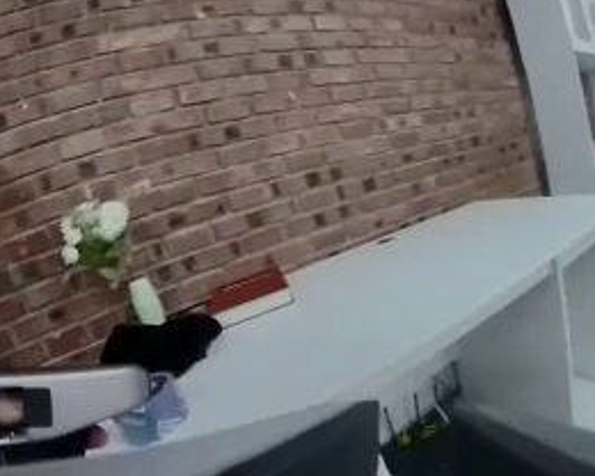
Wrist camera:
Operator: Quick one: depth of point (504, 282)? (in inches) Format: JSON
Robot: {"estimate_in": 18}
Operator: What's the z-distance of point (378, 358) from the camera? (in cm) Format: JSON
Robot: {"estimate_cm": 39}
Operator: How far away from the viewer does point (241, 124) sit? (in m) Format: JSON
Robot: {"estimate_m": 0.92}
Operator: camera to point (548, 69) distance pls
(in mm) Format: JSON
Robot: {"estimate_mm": 1115}
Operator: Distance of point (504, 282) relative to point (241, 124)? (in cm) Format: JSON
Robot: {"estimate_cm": 75}
